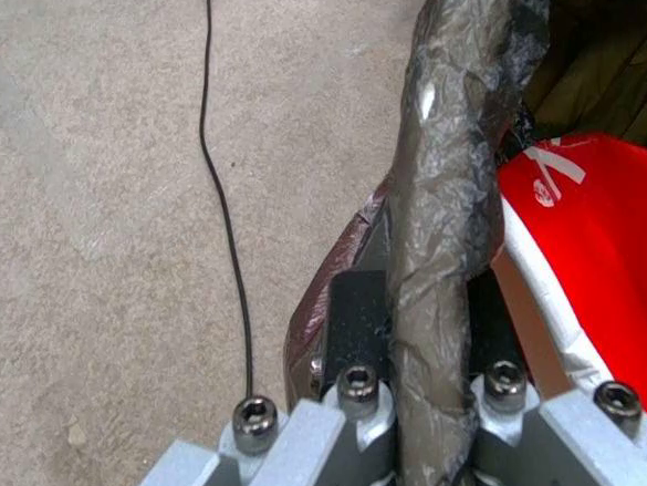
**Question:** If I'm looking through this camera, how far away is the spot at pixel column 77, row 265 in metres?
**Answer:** Approximately 0.583 m.

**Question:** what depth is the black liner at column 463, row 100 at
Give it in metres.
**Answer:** Approximately 0.132 m.

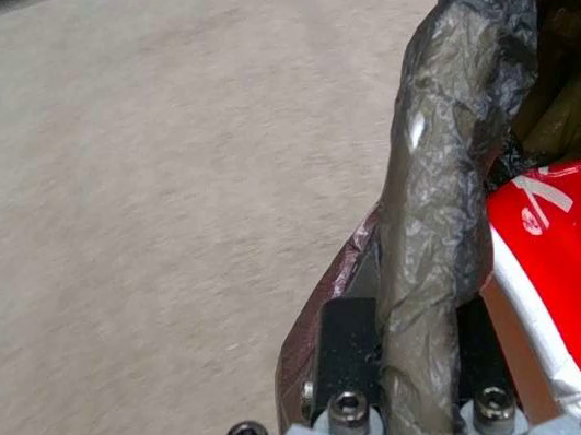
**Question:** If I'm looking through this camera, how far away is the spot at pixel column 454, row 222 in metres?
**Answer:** Approximately 0.114 m.

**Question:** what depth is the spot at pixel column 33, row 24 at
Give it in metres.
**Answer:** Approximately 1.111 m.

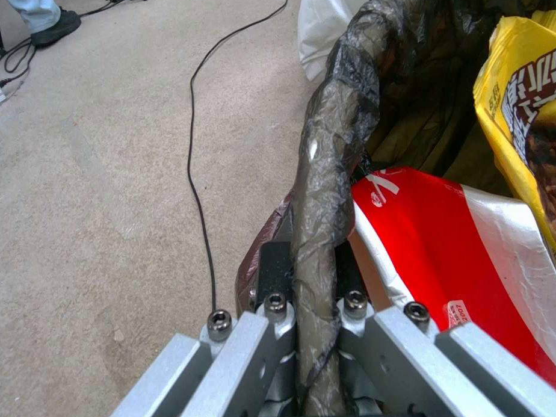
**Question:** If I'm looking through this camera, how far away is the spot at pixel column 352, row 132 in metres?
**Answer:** Approximately 0.134 m.

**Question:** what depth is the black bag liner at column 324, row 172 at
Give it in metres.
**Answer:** Approximately 0.119 m.

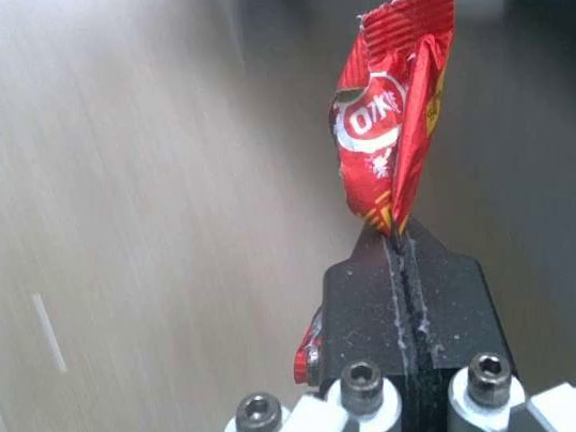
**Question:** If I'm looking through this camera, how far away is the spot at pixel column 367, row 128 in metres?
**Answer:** Approximately 0.141 m.

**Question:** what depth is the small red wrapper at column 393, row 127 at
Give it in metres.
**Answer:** Approximately 0.139 m.

